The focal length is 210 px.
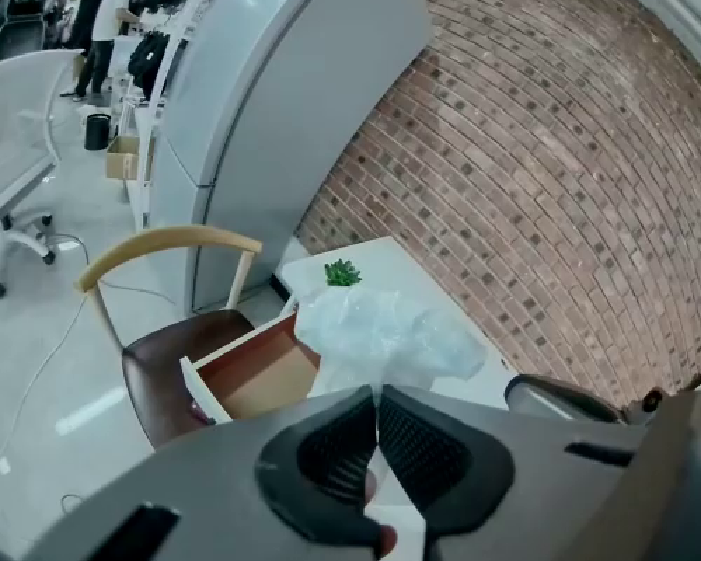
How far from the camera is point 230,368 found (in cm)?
45.7

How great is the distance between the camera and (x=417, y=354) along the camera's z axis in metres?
0.100

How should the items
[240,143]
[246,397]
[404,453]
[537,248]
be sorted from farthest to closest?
1. [537,248]
2. [240,143]
3. [246,397]
4. [404,453]

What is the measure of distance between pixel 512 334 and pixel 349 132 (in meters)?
1.085

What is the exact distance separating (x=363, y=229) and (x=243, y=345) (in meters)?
0.715

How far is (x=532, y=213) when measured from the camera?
23.44 inches

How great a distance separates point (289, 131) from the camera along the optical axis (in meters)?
0.576

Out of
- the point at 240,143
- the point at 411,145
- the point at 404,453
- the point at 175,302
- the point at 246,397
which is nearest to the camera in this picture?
the point at 404,453

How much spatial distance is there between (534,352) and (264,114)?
1.307 metres

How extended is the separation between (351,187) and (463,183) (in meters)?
0.490

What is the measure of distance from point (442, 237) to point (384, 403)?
0.821 m

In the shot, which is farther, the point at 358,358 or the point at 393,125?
the point at 393,125

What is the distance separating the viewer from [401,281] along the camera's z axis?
0.678 meters

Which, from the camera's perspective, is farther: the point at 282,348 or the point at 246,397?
the point at 282,348

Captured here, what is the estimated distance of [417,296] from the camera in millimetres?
669

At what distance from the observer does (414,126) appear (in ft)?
2.371

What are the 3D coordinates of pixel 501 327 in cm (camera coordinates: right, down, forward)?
(63.5, 20.1, 75.9)

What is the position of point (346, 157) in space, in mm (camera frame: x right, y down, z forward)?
(-24, -568, 906)

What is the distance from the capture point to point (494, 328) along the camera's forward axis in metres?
0.777

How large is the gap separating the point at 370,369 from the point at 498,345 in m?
0.965

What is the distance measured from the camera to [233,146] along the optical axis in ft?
1.609

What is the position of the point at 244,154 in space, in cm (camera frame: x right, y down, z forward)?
(-31.2, -36.1, 53.8)

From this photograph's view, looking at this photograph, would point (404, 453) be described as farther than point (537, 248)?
No
